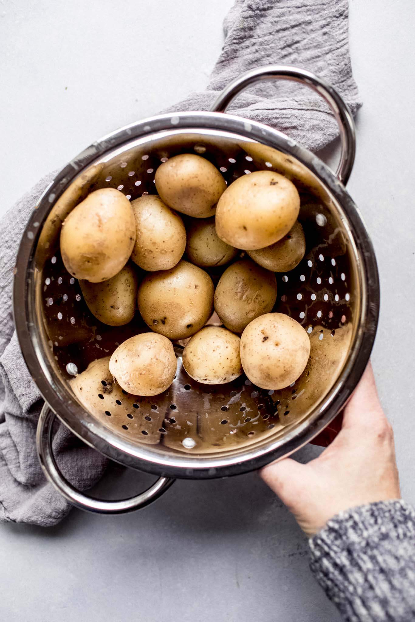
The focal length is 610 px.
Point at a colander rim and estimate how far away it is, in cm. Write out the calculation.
Position in the image: (175, 460)
Edge pixels: (142, 470), (254, 121)
Size in pixels = √((254 − 142)² + (470 − 121)²) = 367 px
True size ≈ 23.6 cm
Distance = focal length × true size / size in pixels = 610 × 23.6 / 367 = 39.2 cm
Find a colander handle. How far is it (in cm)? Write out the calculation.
Position in the image: (313, 84)
Edge pixels: (242, 73), (354, 135)
Size in pixels = √((354 − 242)² + (135 − 73)²) = 128 px
True size ≈ 8.2 cm
Distance = focal length × true size / size in pixels = 610 × 8.2 / 128 = 39.1 cm
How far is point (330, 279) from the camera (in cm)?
43.6
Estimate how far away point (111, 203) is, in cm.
39.1
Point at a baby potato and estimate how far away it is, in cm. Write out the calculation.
Position in the image: (97, 236)
Edge pixels: (83, 278), (115, 190)
Size in pixels = √((115 − 83)² + (278 − 190)²) = 94 px
True size ≈ 6.0 cm
Distance = focal length × true size / size in pixels = 610 × 6.0 / 94 = 38.9 cm
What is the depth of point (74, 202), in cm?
40.1
